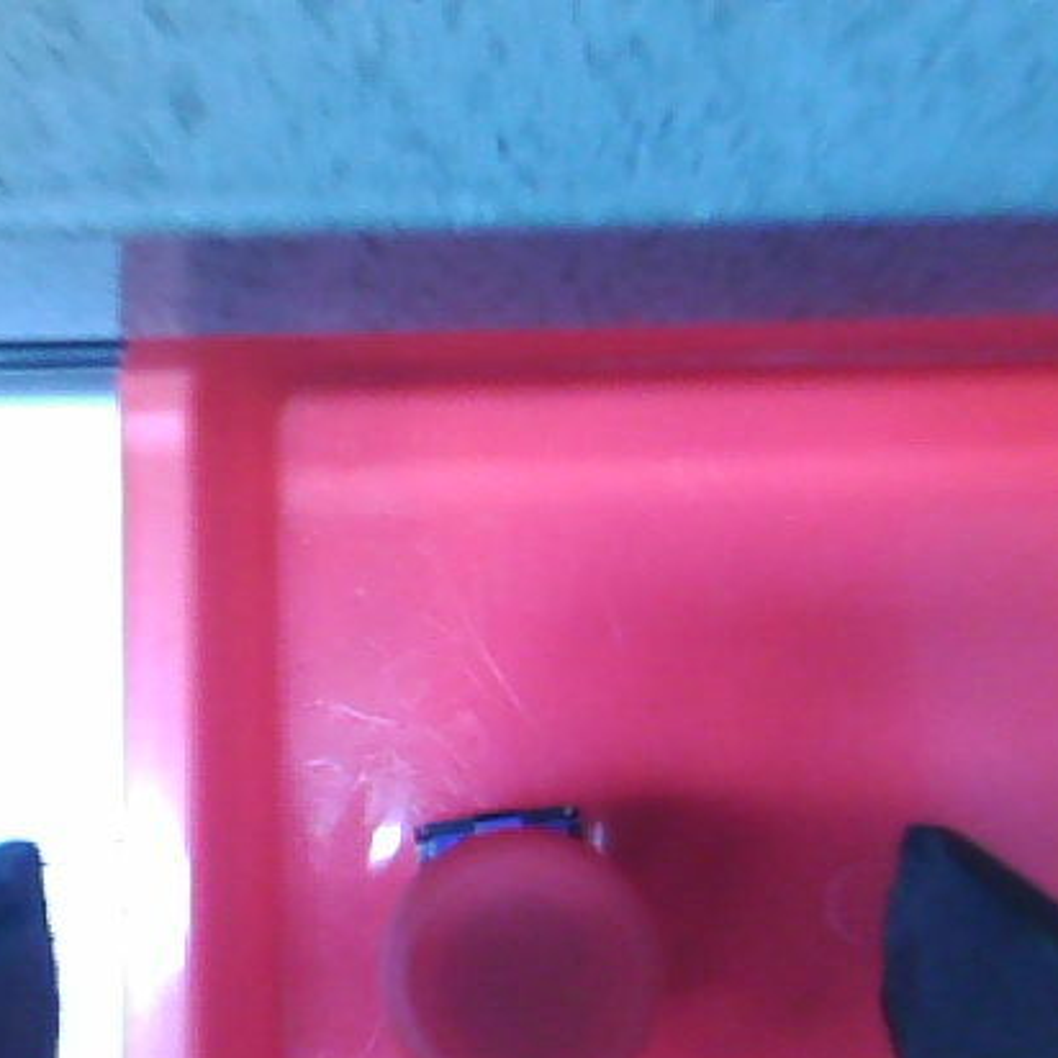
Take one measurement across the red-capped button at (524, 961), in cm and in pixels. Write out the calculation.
Actual size ~ 3.6 cm
Edges: (383, 961), (658, 961)
Size in pixels = 658 - 383 = 275 px
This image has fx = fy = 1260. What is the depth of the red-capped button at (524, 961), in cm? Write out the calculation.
Distance from the camera = focal length * actual size / size in pixels = 1260 * 3.6 / 275 = 16.5 cm
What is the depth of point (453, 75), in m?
0.159
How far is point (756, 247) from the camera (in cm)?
17.0
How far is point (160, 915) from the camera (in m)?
0.209
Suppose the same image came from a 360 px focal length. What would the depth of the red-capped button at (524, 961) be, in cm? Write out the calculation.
Distance from the camera = focal length * actual size / size in pixels = 360 * 3.6 / 275 = 4.7 cm
